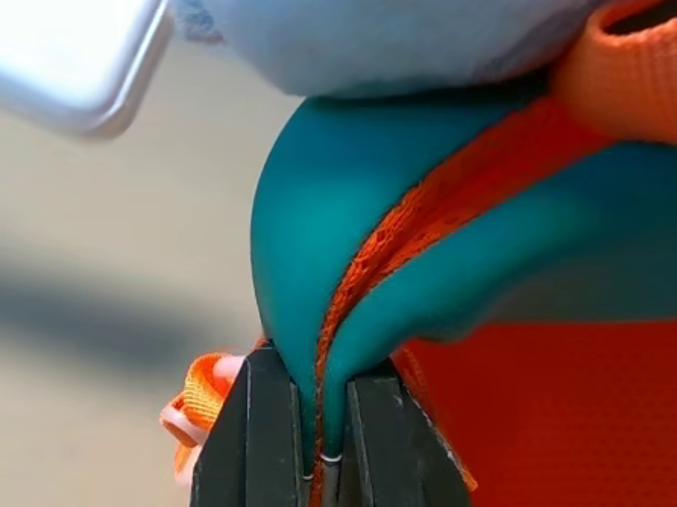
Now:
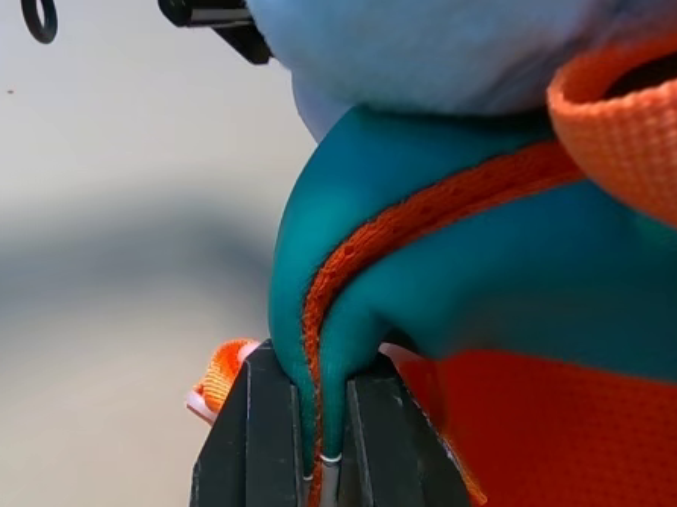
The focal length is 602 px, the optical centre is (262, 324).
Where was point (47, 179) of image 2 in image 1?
out of view
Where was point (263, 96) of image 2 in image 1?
[15, 188]
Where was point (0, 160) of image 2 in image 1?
out of view
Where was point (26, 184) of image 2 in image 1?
out of view
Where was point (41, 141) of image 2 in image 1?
out of view
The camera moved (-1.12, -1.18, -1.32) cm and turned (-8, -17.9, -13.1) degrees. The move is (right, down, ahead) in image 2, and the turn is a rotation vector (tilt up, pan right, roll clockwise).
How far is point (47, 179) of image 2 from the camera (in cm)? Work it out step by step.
Match in image 1: out of view, so can't triangulate
Depth ≈ 41.0 cm
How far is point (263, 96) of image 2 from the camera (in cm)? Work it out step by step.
Match in image 1: (15, 188)
Lens distortion: small
Without the rotation = (15, 188) rotated by (8, 17.9, 13.1) degrees = (253, 77)
Parallax in y = 77 − 96 = -19 px
Pixels from centre = 77 − 324 = -247 px
Depth = (focal length × move down − pixels from centre × move ahead) ÷ parallax = (602 × (-1.18) − (-247) × (-1.32)) ÷ (-19) = (-710.36 − 326.04) ÷ (-19) = -1036.4 ÷ (-19) = 54.5 cm
